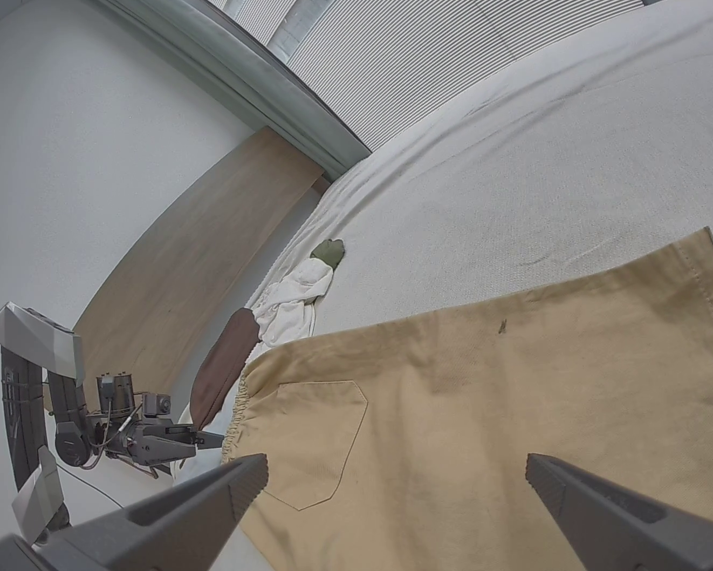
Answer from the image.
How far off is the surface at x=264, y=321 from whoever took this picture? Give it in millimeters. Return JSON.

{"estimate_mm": 508}

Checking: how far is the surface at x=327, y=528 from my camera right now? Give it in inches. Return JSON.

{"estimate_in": 6.0}

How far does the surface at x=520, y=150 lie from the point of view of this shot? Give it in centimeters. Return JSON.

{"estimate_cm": 29.3}

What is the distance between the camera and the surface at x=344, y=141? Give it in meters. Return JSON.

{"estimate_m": 1.273}

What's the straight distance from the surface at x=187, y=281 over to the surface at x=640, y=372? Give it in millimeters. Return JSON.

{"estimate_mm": 1152}

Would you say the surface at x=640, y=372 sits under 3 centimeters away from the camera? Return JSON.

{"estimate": false}

